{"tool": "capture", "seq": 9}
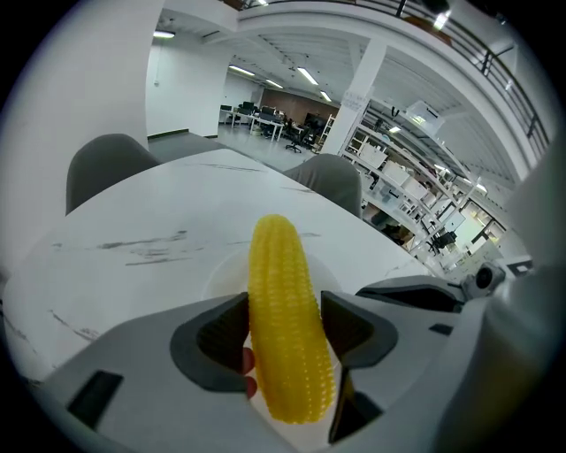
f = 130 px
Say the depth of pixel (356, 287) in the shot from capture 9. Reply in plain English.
The distance from the camera to pixel (356, 287) in the shot from capture 9 is 0.17 m.
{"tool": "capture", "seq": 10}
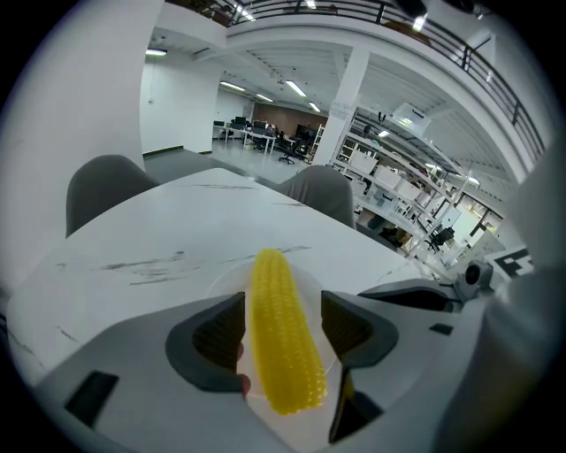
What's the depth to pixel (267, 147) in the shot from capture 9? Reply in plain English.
The picture puts pixel (267, 147) in the shot from capture 9 at a depth of 3.86 m.
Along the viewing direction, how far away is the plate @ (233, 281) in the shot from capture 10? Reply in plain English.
The distance from the camera to the plate @ (233, 281) in the shot from capture 10 is 0.15 m.
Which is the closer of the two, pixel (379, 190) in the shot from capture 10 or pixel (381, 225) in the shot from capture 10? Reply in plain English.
Of pixel (379, 190) in the shot from capture 10 and pixel (381, 225) in the shot from capture 10, the lower depth value goes to pixel (379, 190) in the shot from capture 10.
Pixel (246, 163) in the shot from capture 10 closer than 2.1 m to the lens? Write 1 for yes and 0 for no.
0
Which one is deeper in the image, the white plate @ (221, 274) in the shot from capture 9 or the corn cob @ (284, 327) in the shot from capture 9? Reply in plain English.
Between the corn cob @ (284, 327) in the shot from capture 9 and the white plate @ (221, 274) in the shot from capture 9, the more distant from the lens is the white plate.
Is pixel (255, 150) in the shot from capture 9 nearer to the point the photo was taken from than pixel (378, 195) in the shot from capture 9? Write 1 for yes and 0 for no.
0
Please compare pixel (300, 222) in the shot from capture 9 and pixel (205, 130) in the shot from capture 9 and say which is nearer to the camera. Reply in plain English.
Weighing pixel (300, 222) in the shot from capture 9 against pixel (205, 130) in the shot from capture 9 for camera distance, the nearer is pixel (300, 222) in the shot from capture 9.
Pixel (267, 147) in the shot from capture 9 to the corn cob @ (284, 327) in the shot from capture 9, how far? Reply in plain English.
The distance of pixel (267, 147) in the shot from capture 9 from the corn cob @ (284, 327) in the shot from capture 9 is about 4.64 m.
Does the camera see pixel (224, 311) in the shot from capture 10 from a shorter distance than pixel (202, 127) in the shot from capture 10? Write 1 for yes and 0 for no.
1
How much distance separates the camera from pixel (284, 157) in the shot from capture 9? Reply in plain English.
Along the camera's viewing axis, pixel (284, 157) in the shot from capture 9 is 3.58 m out.
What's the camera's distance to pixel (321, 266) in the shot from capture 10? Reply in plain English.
Pixel (321, 266) in the shot from capture 10 lies at roughly 0.21 m from the camera.
